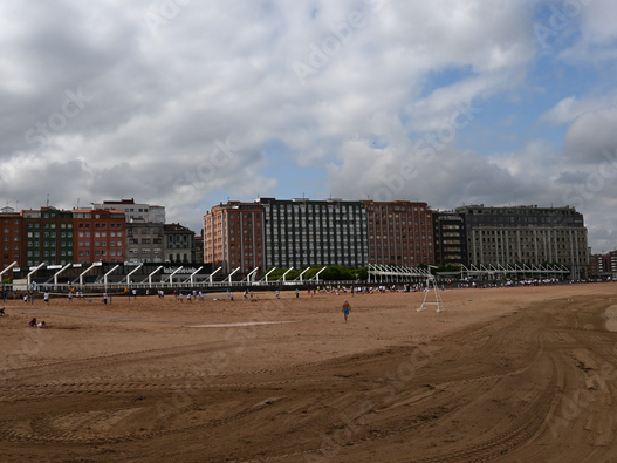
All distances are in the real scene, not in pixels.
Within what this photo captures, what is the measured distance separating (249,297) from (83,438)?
6492cm

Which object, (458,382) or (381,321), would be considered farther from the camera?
(381,321)

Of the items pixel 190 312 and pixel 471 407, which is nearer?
pixel 471 407

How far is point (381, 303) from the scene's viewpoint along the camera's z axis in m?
60.6

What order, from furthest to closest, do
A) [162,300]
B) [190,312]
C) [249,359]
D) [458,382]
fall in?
[162,300] → [190,312] → [249,359] → [458,382]

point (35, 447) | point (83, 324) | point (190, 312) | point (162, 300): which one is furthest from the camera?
point (162, 300)

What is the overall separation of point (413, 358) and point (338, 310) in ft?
94.2

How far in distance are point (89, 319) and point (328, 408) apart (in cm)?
2893

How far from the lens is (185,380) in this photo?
1559 cm

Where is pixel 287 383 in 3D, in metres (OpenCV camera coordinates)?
(-0.58, 3.93, 15.21)

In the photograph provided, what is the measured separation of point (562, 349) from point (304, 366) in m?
11.3

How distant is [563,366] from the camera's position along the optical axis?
1945 centimetres

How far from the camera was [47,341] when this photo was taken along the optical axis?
24.2 m

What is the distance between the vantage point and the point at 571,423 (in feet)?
41.1

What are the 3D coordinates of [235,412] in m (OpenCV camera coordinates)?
(-1.55, 3.80, 12.38)

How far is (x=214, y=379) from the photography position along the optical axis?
51.8ft

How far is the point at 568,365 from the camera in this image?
19.7m

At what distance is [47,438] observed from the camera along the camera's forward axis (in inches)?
412

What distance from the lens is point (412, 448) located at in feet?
34.3

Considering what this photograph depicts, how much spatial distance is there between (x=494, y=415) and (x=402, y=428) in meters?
2.48

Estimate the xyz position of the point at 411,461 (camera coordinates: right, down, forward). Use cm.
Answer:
(166, 374, 979)

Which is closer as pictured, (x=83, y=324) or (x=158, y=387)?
(x=158, y=387)

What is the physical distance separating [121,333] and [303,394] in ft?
55.4
